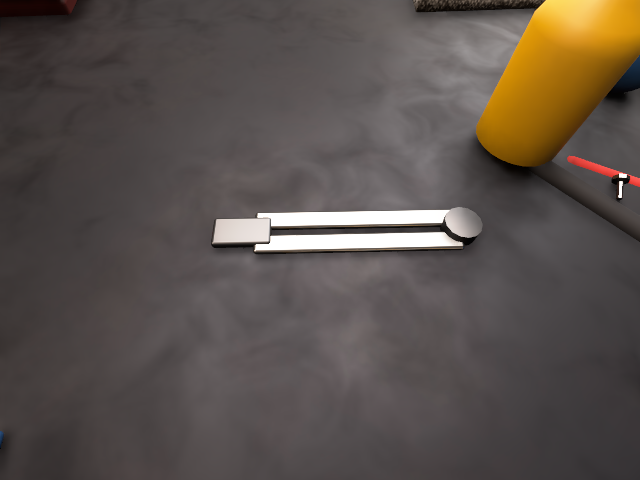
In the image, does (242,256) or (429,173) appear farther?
(429,173)

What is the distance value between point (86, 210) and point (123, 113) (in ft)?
0.430

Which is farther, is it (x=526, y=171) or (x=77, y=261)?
(x=526, y=171)

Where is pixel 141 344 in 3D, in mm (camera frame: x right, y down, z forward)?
(-129, 75, 250)

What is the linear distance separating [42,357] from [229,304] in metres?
0.131

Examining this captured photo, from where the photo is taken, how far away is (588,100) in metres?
0.279

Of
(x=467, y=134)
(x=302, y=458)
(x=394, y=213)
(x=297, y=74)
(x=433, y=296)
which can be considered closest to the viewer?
(x=302, y=458)

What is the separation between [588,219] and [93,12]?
26.04 inches

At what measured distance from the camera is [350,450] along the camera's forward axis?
21.9 cm

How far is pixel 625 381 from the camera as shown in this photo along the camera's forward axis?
0.807ft

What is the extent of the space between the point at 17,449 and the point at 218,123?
1.020 ft

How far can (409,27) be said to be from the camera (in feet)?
1.605

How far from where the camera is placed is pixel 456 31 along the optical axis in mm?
487

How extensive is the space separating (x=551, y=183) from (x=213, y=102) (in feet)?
1.200

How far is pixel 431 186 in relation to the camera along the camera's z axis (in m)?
0.336

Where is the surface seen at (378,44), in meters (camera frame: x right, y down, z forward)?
(0.078, -0.262, 0.464)

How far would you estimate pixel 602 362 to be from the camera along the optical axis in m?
0.252

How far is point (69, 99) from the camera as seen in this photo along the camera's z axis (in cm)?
38.8

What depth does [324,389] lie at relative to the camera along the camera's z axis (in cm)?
23.8

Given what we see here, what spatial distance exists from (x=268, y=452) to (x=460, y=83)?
0.435 m

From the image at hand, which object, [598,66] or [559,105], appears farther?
[559,105]

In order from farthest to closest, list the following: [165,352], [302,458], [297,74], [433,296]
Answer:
[297,74] → [433,296] → [165,352] → [302,458]

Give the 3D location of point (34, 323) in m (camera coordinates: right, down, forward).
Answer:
(-0.210, 0.062, 0.256)
